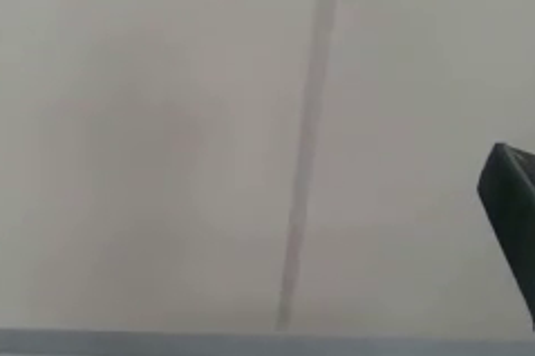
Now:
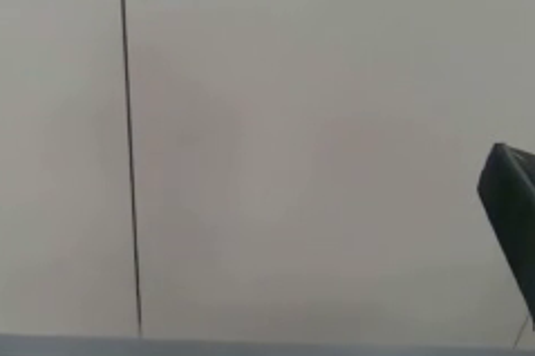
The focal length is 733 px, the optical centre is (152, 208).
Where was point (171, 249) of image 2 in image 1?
[328, 247]
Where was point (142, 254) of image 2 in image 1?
[298, 252]
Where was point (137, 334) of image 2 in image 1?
[277, 333]
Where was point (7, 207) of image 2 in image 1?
[172, 205]
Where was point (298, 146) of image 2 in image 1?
[475, 144]
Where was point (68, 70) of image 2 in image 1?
[260, 68]
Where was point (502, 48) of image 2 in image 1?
out of view
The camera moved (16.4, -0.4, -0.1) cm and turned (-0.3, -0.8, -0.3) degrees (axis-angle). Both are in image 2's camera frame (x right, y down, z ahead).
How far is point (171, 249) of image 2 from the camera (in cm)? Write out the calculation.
Same point in image 1: (328, 247)
Lens distortion: small
Without the rotation = (328, 247) rotated by (0.3, 0.8, 0.3) degrees = (339, 244)
Disparity in x = 339 - 171 = 168 px
Pixels from centre = 339 - 152 = 187 px
Depth = (focal length * move right - pixels from centre * move ahead) / disparity = (733 * 16.4 - 187 * (-0.1)) / 168 = (12021.2 - (-18.7)) / 168 = 12039.9 / 168 = 71.7 cm
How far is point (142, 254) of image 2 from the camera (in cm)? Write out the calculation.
Same point in image 1: (298, 252)
Lens distortion: small
Without the rotation = (298, 252) rotated by (0.3, 0.8, 0.3) degrees = (308, 249)
Disparity in x = 308 - 142 = 166 px
Pixels from centre = 308 - 152 = 156 px
Depth = (focal length * move right - pixels from centre * move ahead) / disparity = (733 * 16.4 - 156 * (-0.1)) / 166 = (12021.2 - (-15.6)) / 166 = 12036.8 / 166 = 72.5 cm
